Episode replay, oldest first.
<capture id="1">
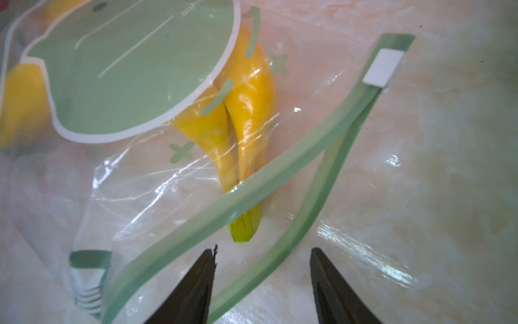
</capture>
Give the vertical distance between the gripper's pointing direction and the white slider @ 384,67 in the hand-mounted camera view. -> 9 cm up
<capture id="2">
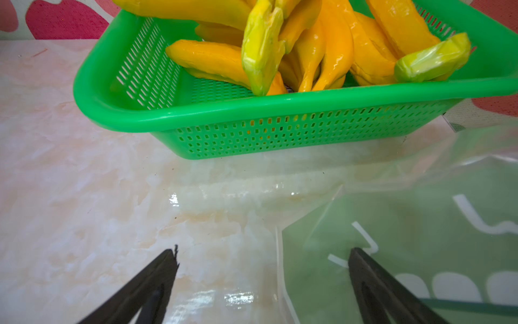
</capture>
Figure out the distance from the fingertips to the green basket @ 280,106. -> 9 cm
